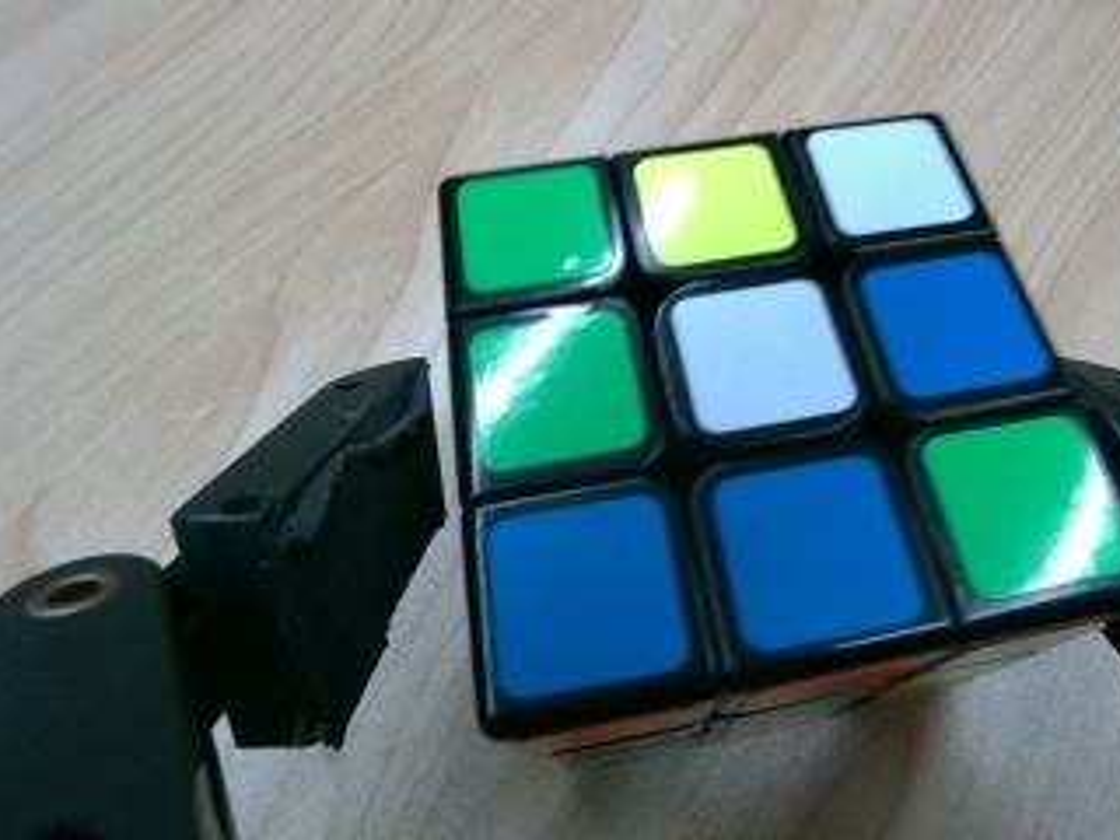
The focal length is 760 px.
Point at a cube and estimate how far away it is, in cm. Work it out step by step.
Pixel: (761, 404)
Edges: (461, 476), (1072, 393)
Span in pixels = √((1072 − 461)² + (476 − 393)²) = 617 px
True span ≈ 5.8 cm
Distance from the camera = focal length × true span / span in pixels = 760 × 5.8 / 617 = 7.1 cm
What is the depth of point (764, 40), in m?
0.172
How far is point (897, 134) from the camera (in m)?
0.085
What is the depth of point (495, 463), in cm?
6.7
